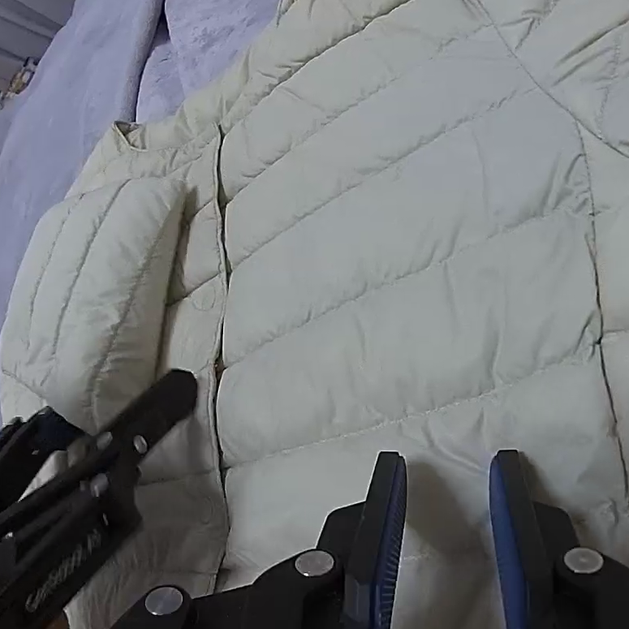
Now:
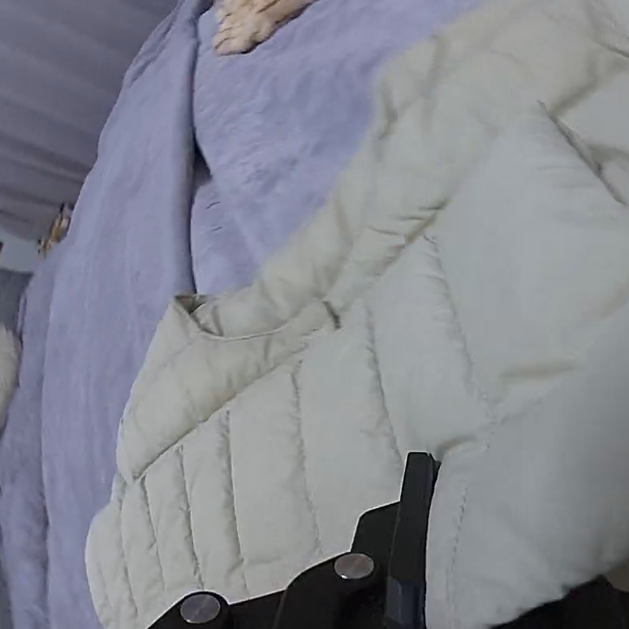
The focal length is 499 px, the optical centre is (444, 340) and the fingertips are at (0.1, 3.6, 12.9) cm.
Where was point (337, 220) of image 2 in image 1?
[243, 68]
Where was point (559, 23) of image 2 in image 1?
out of view
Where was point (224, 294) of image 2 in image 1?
[154, 121]
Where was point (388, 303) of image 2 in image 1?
[255, 119]
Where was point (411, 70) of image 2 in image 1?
out of view
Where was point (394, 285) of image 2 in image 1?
[263, 111]
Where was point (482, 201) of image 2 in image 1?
[331, 58]
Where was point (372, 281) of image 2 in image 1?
[251, 108]
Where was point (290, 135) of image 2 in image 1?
[236, 10]
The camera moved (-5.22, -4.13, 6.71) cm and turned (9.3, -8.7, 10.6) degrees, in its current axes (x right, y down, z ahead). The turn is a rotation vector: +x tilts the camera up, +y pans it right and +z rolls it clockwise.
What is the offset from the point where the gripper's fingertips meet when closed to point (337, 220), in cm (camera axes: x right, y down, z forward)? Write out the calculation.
In image 1: (243, 68)
Lens distortion: too large to triangulate
Depth by eye ~ 20.3 cm
Right of the camera ~ -4.5 cm
Down from the camera ~ -5.1 cm
Offset = (right, down, depth) - fingertips = (-4.5, -5.1, 20.3) - (0.1, 3.6, 12.9) = (-4.6, -8.7, 7.4) cm
Between the fingers? no
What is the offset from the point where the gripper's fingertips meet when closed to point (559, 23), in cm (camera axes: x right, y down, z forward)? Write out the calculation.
In image 1: out of view, so can't triangulate
Depth by eye ~ 14.2 cm
Right of the camera ~ 3.9 cm
Down from the camera ~ -10.8 cm
Offset = (right, down, depth) - fingertips = (3.9, -10.8, 14.2) - (0.1, 3.6, 12.9) = (3.8, -14.4, 1.3) cm
Between the fingers? no
